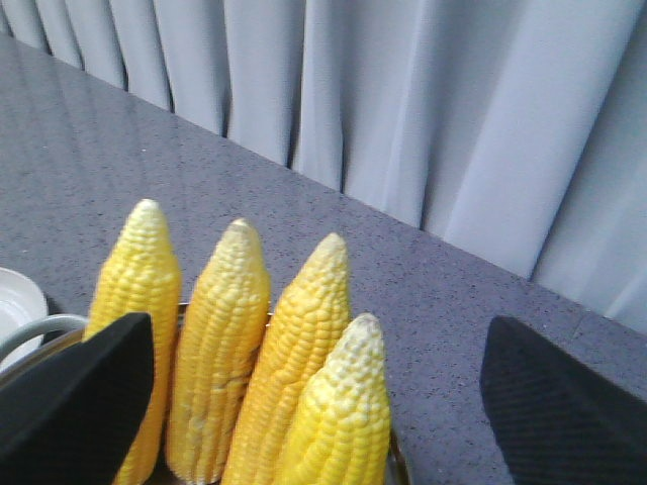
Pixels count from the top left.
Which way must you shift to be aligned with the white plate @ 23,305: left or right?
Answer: Left.
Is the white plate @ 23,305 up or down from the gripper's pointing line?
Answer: Down.
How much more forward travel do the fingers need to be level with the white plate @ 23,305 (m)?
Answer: 0.313m.
